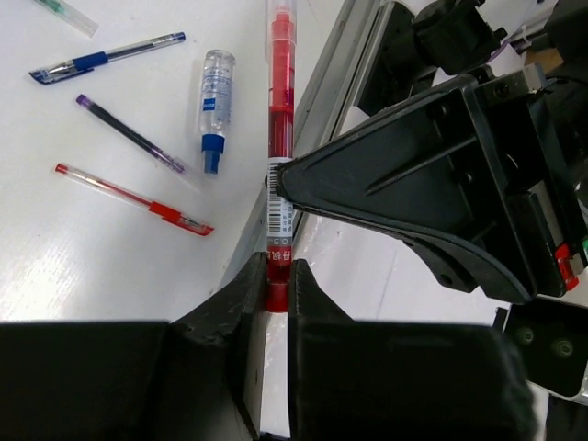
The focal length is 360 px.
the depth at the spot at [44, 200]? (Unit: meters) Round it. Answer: approximately 0.31 m
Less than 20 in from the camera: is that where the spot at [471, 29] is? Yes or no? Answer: yes
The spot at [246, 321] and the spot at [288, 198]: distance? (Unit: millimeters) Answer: approximately 62 mm
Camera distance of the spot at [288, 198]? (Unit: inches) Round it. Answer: approximately 5 in
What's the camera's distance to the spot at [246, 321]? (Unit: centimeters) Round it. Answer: approximately 8 cm
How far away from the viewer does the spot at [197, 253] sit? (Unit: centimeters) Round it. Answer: approximately 37 cm
